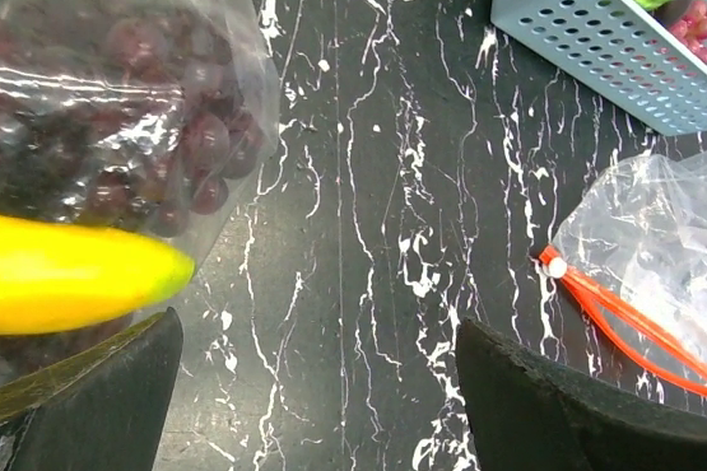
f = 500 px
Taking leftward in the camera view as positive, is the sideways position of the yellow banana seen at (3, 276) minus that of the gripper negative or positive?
positive
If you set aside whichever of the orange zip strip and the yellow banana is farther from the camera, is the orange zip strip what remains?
no
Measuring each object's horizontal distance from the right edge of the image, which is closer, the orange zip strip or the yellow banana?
the orange zip strip
